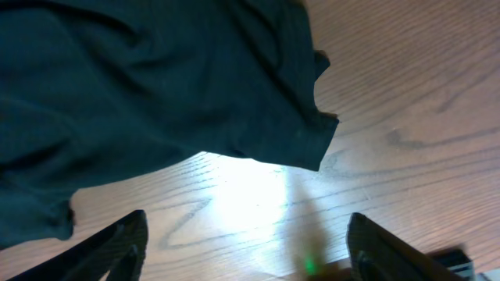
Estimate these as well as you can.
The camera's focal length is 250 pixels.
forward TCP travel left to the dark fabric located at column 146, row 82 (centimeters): 17.3
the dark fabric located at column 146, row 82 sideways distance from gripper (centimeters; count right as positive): -9.9
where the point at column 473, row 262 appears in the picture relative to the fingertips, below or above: below
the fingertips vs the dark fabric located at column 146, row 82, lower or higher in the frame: lower
